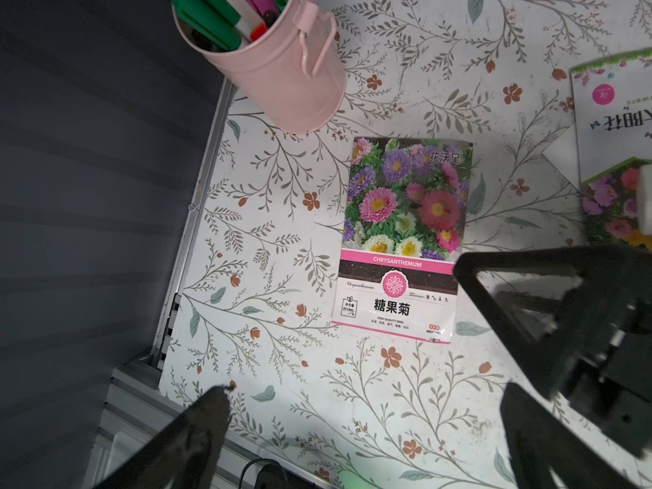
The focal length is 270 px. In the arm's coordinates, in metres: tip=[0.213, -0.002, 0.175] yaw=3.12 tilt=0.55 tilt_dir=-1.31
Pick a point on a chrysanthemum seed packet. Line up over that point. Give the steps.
Chrysanthemum seed packet: at (403, 241)
Spot straight below the gripper: (389, 310)
Gap right in the image ≈ 0.015 m
Gap up in the image ≈ 0.061 m
Image right, in the arm's axes = (cos(yaw), sin(yaw)) = (cos(3.12), sin(3.12)) = (-1.000, 0.022)
Image up, in the arm's axes = (-sin(yaw), cos(yaw)) = (-0.022, -1.000)
Move = gap right × image right + gap up × image up = 0.015 × (-1.000, 0.022) + 0.061 × (-0.022, -1.000) = (-0.016, -0.061) m
Goal = tip + move = (0.213, -0.002) + (-0.016, -0.061) = (0.197, -0.063) m
Distance to move = √((-0.016)² + (-0.061)²) = 0.063 m
Lined up before moving (within 0.02 m)? 0.063 ≥ 0.02, so no
